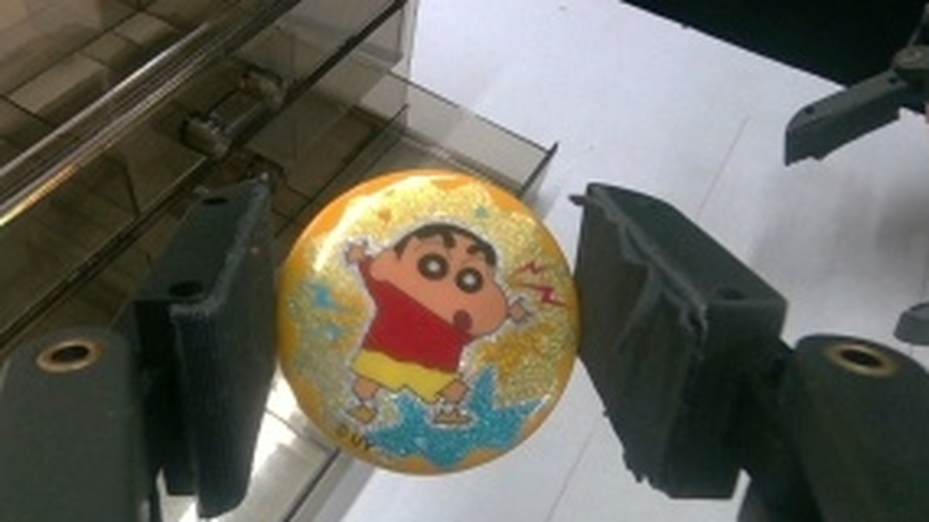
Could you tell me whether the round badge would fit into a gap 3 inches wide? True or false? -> True
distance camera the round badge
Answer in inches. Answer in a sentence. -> The z-distance from the camera to the round badge is 3.7 inches.
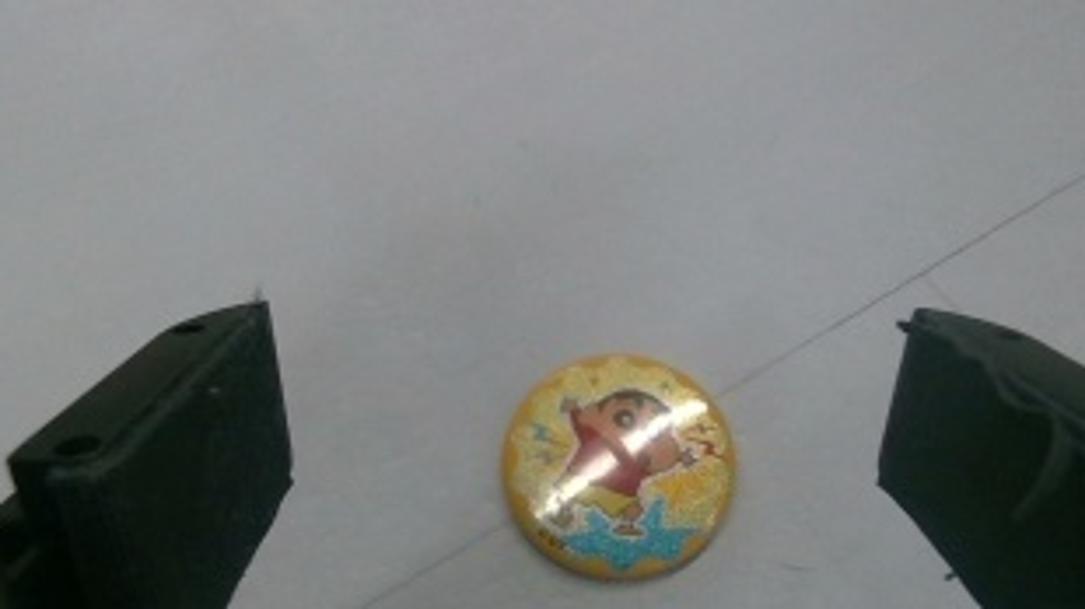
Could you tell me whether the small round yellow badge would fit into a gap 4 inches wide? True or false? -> True
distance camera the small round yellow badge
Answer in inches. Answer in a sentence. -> The z-distance from the camera to the small round yellow badge is 5.5 inches.
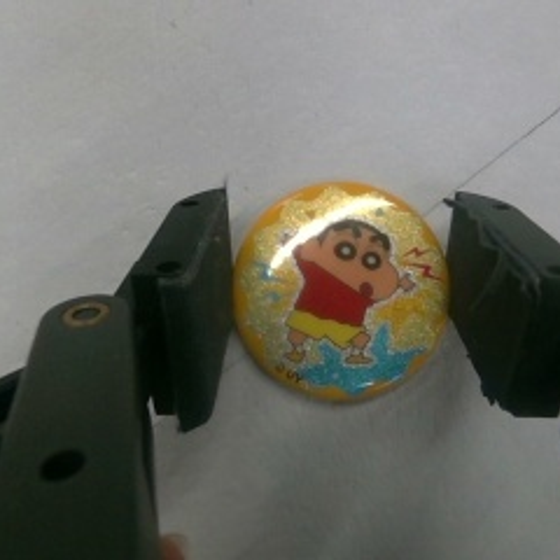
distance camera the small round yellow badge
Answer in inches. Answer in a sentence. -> The z-distance from the camera to the small round yellow badge is 3.6 inches.
